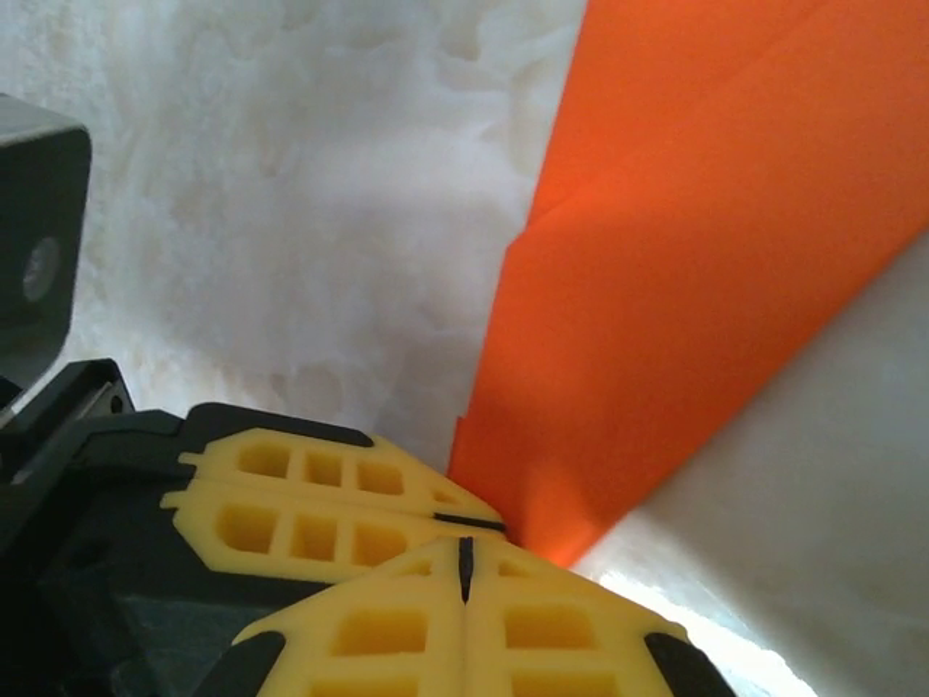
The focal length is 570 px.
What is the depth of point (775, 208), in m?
0.086
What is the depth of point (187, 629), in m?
0.084
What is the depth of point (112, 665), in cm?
9.0
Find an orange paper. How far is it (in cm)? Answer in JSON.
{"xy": [736, 170], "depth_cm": 8.9}
